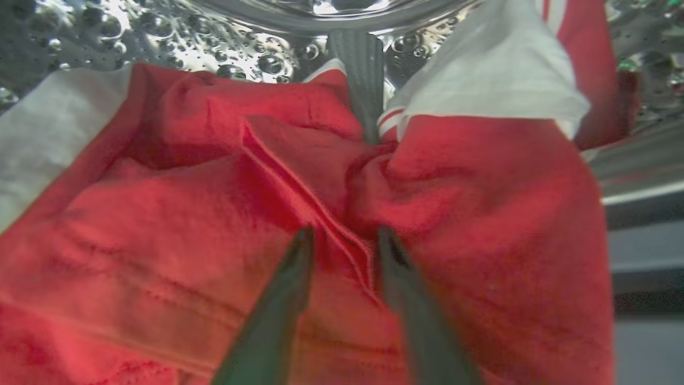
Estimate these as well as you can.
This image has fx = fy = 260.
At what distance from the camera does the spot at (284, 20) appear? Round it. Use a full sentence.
From where the picture was taken, the spot at (284, 20) is about 26cm away.

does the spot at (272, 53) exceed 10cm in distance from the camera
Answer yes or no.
Yes

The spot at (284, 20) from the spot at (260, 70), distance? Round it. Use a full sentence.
distance from the spot at (284, 20) to the spot at (260, 70) is roughly 6cm

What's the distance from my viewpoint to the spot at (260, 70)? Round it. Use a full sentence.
In camera coordinates, the spot at (260, 70) has a depth of 25cm.

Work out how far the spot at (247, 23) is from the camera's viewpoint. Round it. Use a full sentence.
From the viewpoint of this photo, the spot at (247, 23) is 26cm away.

